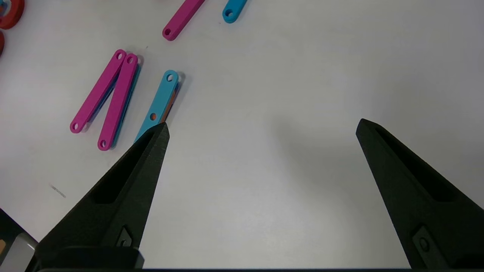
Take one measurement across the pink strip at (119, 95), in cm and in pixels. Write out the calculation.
Actual span: about 12.8 cm
Opposite edges: (102, 150), (133, 54)
Apparent span = sqrt((133 - 102)^2 + (150 - 54)^2) = 101 px
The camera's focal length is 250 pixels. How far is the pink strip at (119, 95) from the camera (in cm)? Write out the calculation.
Distance = focal length * actual span / apparent span = 250 * 12.8 / 101 = 31.7 cm
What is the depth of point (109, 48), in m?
0.346
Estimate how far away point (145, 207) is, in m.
0.095
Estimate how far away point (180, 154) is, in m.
0.284
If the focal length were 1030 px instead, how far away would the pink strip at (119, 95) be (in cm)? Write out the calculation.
Distance = focal length * actual span / apparent span = 1030 * 12.8 / 101 = 130.5 cm
